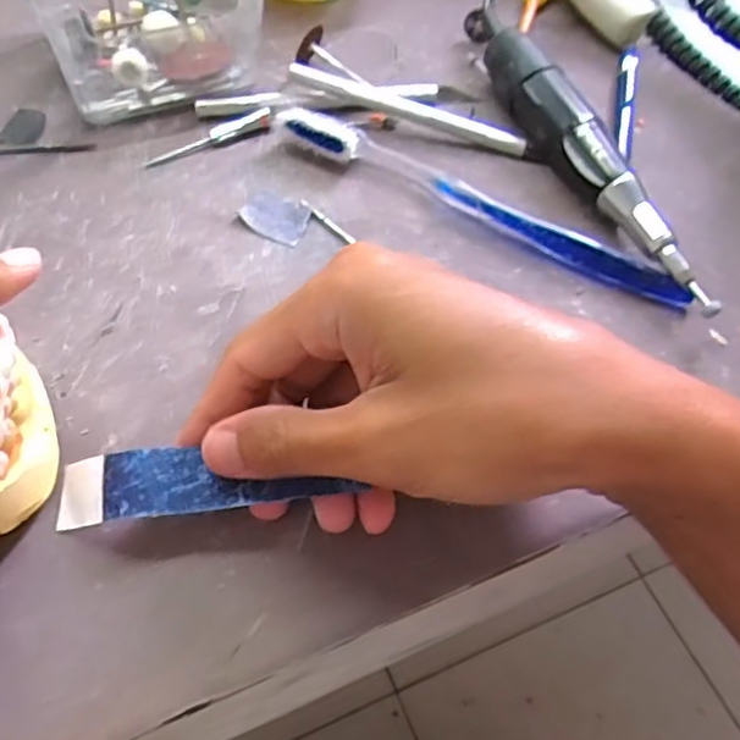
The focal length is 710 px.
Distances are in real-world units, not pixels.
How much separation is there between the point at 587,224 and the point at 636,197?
0.026 metres

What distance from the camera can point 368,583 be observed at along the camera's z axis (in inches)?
8.65

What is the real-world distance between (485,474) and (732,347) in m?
0.161

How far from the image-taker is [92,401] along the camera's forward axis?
246 millimetres

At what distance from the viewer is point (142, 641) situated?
20.4 centimetres

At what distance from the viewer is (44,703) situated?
7.55 inches

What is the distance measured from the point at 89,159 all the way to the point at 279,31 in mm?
134

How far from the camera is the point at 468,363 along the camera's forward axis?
17.5 centimetres

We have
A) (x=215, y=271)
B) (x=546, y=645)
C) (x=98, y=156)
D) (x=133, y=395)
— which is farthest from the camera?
(x=546, y=645)

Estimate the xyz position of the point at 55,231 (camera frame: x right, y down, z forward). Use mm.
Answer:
(-126, -56, 286)

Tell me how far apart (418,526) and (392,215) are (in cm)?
14.0

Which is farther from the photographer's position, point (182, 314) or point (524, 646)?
point (524, 646)

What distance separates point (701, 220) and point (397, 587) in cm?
21.7

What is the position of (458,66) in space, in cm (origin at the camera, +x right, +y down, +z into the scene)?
(4.6, -15.9, 37.4)

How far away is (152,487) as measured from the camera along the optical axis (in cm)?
21.3

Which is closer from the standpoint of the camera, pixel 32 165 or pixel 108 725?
pixel 108 725

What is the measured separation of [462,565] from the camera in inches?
8.91

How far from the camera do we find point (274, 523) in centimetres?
22.5

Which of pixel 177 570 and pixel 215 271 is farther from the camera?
pixel 215 271

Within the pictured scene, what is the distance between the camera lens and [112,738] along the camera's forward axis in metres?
0.189

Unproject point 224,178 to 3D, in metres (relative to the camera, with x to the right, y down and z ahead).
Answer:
(-0.064, -0.084, 0.312)

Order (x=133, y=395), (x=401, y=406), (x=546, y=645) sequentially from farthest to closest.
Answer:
1. (x=546, y=645)
2. (x=133, y=395)
3. (x=401, y=406)

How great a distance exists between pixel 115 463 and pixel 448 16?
1.037 ft
